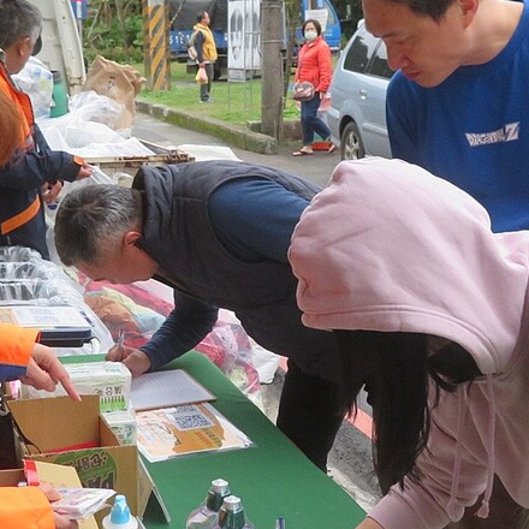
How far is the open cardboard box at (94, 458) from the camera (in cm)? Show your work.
Edge pixels: (7, 403), (154, 488)
True size ≈ 34.2 cm
Size in pixels = √((154 − 7)² + (488 − 403)²) = 170 px
Focal length ≈ 920 px
Depth = focal length × true size / size in pixels = 920 × 34.2 / 170 = 185.1 cm
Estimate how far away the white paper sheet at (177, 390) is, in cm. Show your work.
Edge pixels: (131, 406), (214, 396)
True size ≈ 22.8 cm
Size in pixels = √((214 − 131)² + (406 − 396)²) = 84 px
Depth = focal length × true size / size in pixels = 920 × 22.8 / 84 = 249.7 cm
